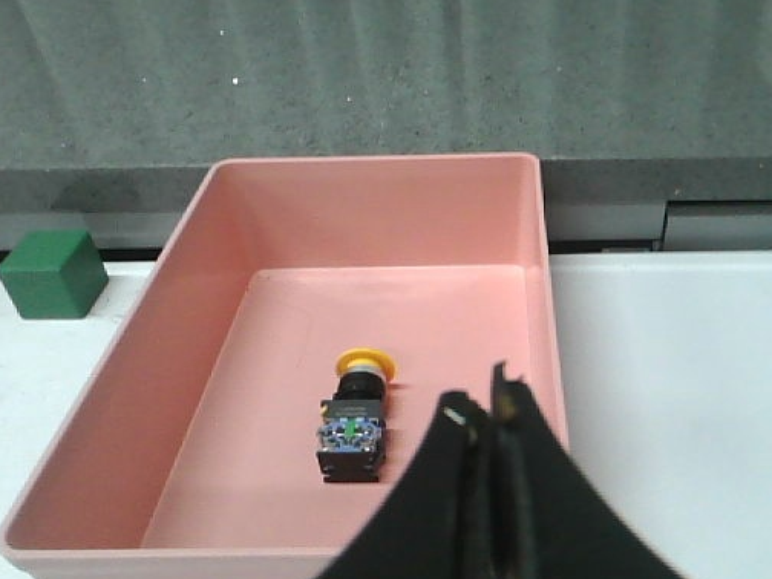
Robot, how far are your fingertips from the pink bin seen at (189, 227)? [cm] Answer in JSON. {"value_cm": 42.8}
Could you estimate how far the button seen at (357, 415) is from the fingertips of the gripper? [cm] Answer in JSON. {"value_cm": 34.6}
